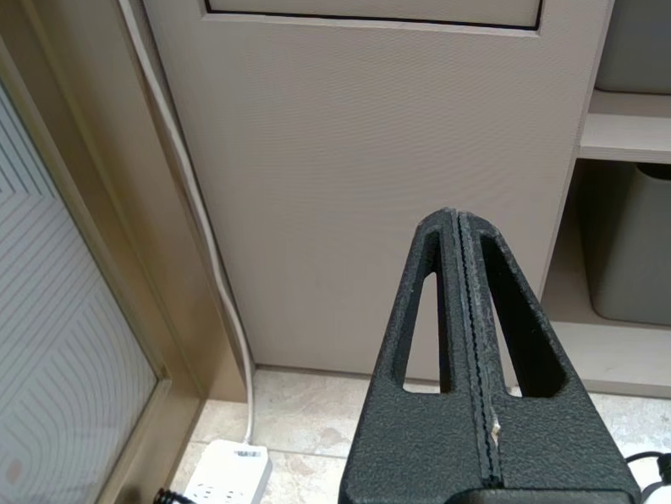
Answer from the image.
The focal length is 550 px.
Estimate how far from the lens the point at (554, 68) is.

47 centimeters

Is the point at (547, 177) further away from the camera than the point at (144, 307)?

No

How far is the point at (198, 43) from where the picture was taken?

53 centimeters

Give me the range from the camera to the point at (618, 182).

74 centimeters

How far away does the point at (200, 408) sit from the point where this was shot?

89 centimeters

